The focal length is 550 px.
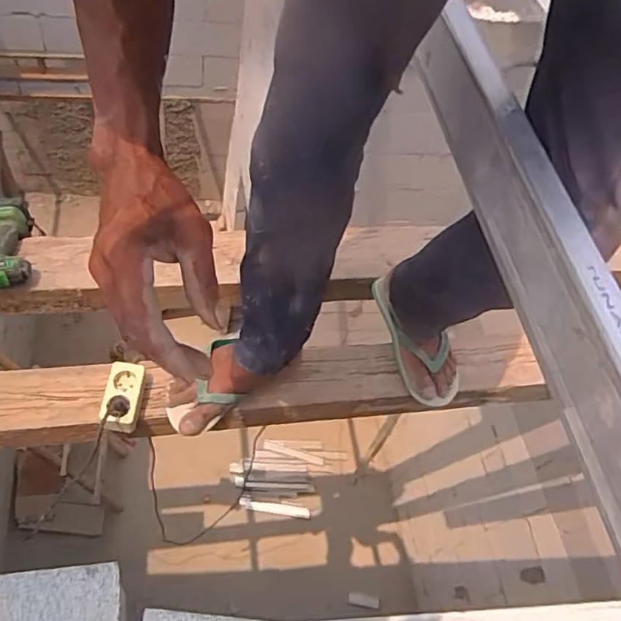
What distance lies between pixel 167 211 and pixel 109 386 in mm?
554

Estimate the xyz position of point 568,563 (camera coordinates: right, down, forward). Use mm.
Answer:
(963, 981, 2330)

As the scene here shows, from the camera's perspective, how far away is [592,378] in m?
0.433

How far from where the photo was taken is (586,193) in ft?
1.745

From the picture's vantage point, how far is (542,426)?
2612mm

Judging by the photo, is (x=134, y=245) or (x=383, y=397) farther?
(x=383, y=397)

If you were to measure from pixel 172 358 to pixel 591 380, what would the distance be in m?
0.299

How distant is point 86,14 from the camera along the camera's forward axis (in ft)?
1.301

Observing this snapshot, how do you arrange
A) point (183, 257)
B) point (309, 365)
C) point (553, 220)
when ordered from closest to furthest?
point (183, 257) < point (553, 220) < point (309, 365)

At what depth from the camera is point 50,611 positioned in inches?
8.90

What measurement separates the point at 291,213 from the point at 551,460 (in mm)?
2254

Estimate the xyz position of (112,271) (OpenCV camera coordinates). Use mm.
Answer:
(-130, -25, 340)

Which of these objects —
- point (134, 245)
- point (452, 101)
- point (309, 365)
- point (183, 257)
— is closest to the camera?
point (134, 245)

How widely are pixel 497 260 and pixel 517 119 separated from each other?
5.05 inches

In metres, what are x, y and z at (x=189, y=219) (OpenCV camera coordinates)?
(-0.085, -0.062, 0.371)

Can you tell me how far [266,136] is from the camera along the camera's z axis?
0.582 meters

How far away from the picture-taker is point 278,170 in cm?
58.5

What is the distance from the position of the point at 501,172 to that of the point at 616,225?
0.365 ft

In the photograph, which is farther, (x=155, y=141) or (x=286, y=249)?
(x=286, y=249)

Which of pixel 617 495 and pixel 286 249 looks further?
pixel 286 249

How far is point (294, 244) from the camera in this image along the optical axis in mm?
676

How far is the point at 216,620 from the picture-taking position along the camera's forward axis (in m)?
0.246

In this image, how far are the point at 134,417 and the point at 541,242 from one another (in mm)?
609
